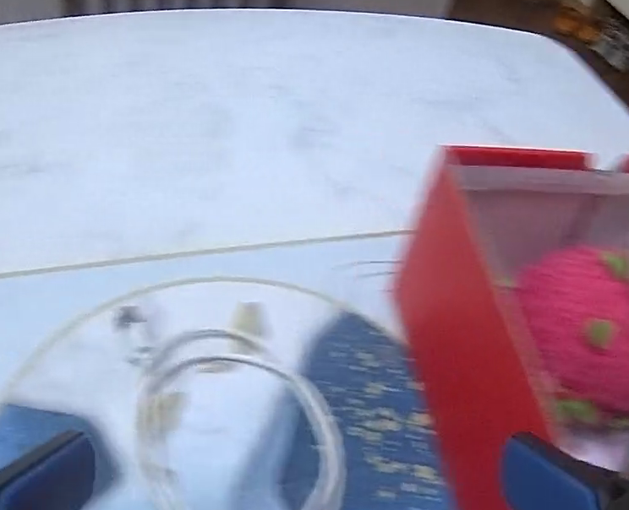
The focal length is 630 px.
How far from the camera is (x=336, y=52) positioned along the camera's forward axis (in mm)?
516

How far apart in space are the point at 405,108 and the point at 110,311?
0.905 ft

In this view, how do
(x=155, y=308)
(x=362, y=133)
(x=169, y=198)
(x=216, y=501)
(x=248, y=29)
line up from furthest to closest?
1. (x=248, y=29)
2. (x=362, y=133)
3. (x=169, y=198)
4. (x=155, y=308)
5. (x=216, y=501)

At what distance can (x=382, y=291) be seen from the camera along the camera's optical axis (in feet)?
1.152

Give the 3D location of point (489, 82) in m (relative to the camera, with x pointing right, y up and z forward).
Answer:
(0.153, 0.152, 0.524)

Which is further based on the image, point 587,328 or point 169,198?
point 169,198

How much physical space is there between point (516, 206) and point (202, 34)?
32.6 centimetres

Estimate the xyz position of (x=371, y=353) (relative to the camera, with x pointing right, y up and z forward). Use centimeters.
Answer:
(3.0, -5.1, 32.3)

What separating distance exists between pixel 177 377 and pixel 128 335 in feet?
0.115

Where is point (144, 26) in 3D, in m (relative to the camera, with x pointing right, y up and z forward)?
(-0.147, 0.200, 0.509)

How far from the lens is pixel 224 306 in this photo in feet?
1.081

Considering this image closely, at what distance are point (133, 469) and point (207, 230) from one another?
151 mm

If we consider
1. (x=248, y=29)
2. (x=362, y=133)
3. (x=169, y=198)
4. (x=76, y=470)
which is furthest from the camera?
(x=248, y=29)

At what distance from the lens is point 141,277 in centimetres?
33.5

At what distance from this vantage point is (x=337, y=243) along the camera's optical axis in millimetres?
371

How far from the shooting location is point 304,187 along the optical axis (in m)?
0.399

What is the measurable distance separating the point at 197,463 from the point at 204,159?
0.208 m

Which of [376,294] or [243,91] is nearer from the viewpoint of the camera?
[376,294]

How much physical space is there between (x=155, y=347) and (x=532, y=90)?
1.319 ft

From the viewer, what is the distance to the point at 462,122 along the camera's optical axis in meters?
0.474

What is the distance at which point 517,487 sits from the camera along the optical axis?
12.4cm

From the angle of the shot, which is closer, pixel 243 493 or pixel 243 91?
pixel 243 493

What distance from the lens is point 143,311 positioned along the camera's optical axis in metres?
0.320
